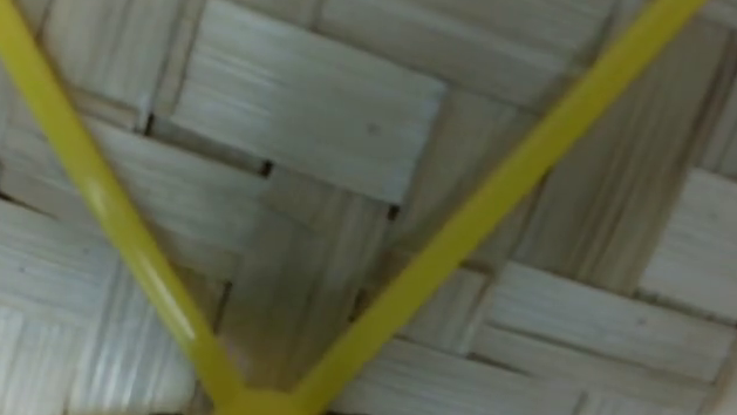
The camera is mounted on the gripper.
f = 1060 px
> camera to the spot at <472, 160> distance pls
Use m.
0.117m.
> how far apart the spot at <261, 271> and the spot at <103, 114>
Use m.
0.025m.
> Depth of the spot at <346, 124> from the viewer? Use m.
0.115m.
